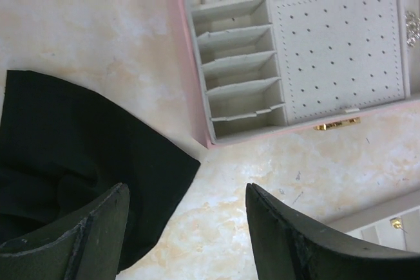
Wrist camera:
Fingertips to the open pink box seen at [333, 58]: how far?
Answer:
about 6.6 inches
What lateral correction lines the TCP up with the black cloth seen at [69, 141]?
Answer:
left 3.9 inches
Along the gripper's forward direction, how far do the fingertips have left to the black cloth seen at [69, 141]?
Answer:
about 3.2 inches
